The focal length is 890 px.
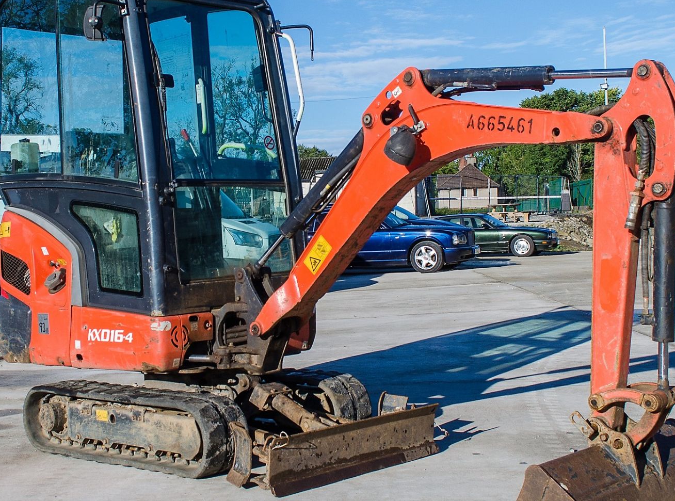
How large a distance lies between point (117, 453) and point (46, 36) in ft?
9.75

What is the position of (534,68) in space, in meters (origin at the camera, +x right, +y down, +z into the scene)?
(1.10, -1.01, 4.93)

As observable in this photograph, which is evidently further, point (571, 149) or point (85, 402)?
point (571, 149)

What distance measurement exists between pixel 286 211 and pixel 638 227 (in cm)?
278

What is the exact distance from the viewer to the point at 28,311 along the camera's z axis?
6.45 m

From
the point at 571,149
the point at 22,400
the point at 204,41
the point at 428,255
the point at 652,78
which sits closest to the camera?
the point at 652,78

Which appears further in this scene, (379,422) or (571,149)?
(571,149)

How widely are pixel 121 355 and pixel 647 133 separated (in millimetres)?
3549

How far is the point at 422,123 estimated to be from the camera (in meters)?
5.13

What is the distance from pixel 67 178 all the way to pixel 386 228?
16.1m

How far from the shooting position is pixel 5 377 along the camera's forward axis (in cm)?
981

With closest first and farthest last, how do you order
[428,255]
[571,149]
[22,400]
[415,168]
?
[415,168], [22,400], [428,255], [571,149]

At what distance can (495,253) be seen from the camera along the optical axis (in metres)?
26.1

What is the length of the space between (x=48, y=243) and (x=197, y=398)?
1.60 metres

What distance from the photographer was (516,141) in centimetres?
494

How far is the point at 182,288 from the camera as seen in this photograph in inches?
229

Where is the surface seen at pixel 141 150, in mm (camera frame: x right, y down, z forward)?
(-1247, -636, 5666)

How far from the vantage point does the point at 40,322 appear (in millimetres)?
6370

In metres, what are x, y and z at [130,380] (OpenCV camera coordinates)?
(-2.13, 1.33, 9.21)

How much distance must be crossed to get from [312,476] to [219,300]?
1.36 m

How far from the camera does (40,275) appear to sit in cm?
635

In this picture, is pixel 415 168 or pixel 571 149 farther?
pixel 571 149

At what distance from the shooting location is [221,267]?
240 inches
